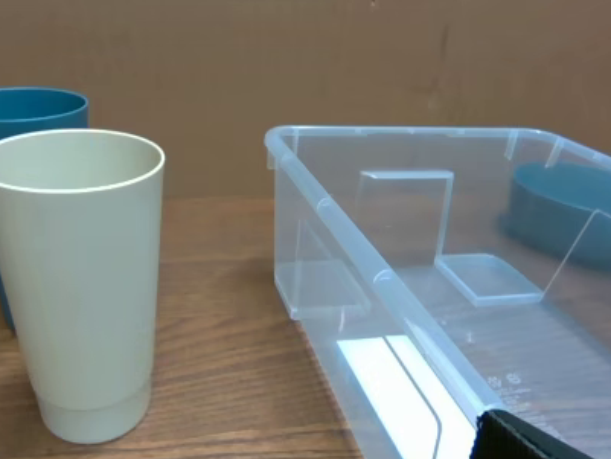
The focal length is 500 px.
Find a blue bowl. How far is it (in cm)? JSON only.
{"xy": [559, 191], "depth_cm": 43.4}
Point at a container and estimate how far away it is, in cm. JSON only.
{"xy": [468, 316], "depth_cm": 42.3}
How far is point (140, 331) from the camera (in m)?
0.269
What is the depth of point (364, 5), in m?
0.545
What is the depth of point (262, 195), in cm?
63.3
